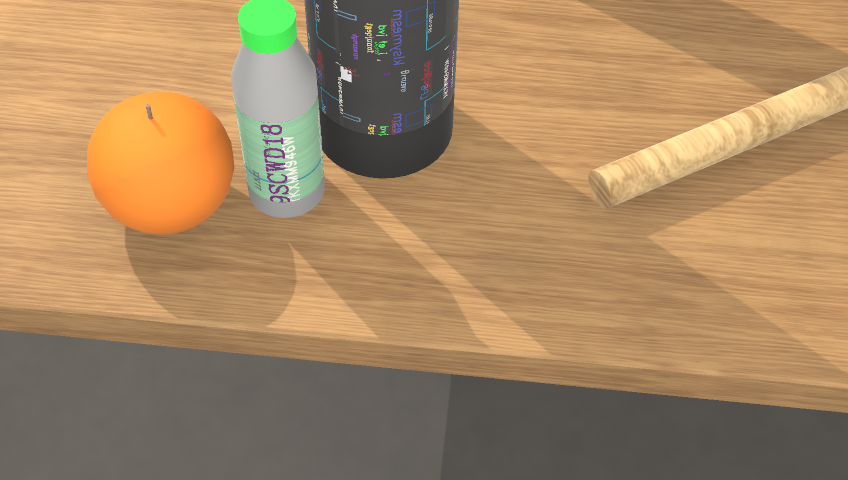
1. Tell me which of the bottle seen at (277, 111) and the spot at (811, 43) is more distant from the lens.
The spot at (811, 43)
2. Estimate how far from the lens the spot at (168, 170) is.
692 millimeters
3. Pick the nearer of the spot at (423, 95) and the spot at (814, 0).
The spot at (423, 95)
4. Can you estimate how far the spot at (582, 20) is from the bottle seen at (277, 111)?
274 millimeters
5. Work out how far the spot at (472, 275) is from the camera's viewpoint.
734 millimeters
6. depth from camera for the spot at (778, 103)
785 millimeters
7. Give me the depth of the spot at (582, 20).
864 millimeters
